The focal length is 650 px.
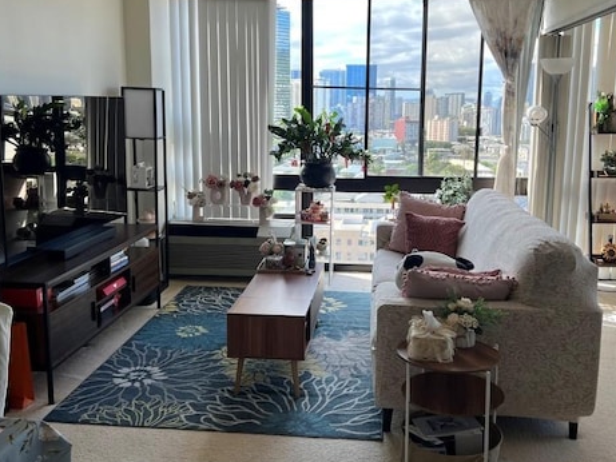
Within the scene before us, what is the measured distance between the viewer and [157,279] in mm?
4899

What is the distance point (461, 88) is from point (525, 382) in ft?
11.4

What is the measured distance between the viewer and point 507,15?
213 inches

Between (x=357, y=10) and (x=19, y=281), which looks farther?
(x=357, y=10)

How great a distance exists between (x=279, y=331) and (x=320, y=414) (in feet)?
1.50

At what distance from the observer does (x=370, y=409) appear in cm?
329

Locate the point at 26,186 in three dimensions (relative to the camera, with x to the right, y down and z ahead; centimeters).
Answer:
(-158, -25, 371)

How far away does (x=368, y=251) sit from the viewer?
6.10 m

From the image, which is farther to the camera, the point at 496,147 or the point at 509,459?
the point at 496,147

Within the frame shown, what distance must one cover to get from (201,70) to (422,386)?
3904 millimetres

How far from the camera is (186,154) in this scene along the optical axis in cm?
597

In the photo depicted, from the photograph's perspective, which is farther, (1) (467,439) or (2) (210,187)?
(2) (210,187)

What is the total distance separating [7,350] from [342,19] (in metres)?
4.52

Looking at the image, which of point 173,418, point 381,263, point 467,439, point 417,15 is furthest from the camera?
point 417,15

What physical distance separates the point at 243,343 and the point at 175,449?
659mm

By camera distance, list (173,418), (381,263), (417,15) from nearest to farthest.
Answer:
(173,418) < (381,263) < (417,15)

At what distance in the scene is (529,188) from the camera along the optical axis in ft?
18.8

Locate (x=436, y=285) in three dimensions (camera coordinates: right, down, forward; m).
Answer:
(0.58, 0.24, 2.92)

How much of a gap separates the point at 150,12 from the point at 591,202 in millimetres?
3999

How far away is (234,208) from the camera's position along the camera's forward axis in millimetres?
5940

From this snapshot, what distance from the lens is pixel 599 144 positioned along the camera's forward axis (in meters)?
5.51

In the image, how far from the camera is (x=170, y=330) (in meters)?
4.44

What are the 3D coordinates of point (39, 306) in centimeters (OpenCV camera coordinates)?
(-134, 38, 331)
